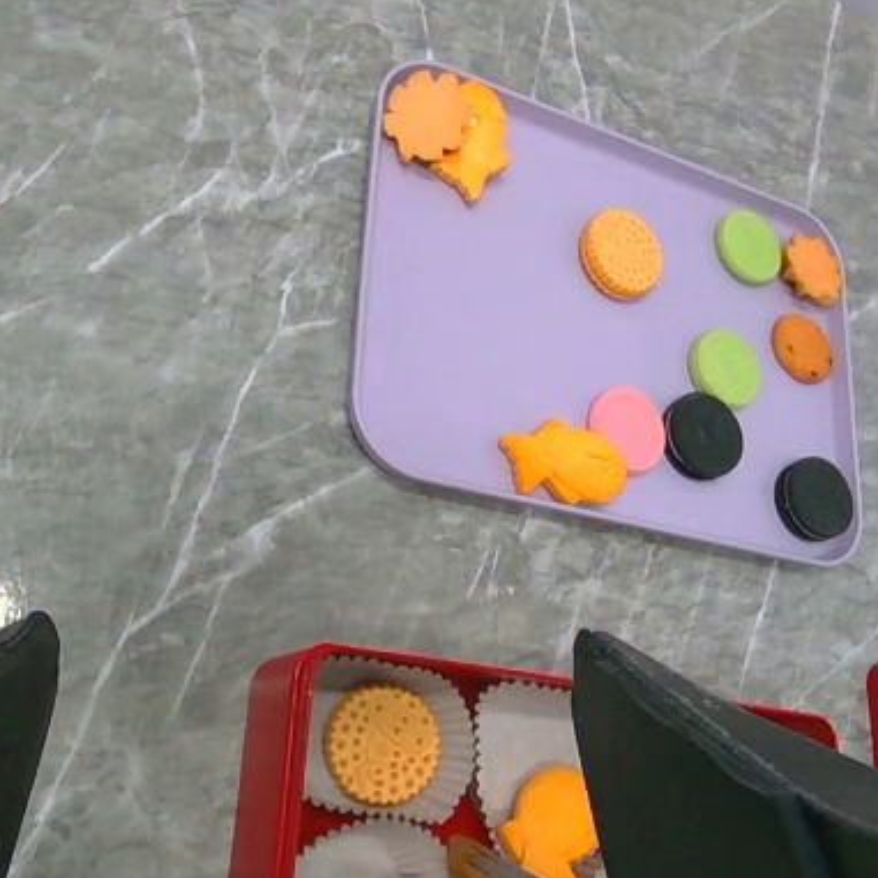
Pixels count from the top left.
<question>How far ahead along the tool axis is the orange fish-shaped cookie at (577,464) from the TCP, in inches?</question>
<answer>I'd say 8.5 inches.</answer>
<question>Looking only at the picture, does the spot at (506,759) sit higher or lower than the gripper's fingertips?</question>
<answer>In the picture, the spot at (506,759) appears lower than the gripper's fingertips.</answer>
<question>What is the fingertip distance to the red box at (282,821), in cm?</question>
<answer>I estimate 17.0 centimetres.</answer>
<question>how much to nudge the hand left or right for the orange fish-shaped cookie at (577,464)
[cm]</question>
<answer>About 11.1 centimetres right.</answer>
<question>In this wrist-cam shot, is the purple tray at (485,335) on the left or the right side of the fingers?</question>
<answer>From what I can see, right.</answer>
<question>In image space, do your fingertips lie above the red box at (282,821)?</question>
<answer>Yes.</answer>
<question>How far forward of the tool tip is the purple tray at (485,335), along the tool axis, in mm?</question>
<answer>Around 274 millimetres to go.</answer>
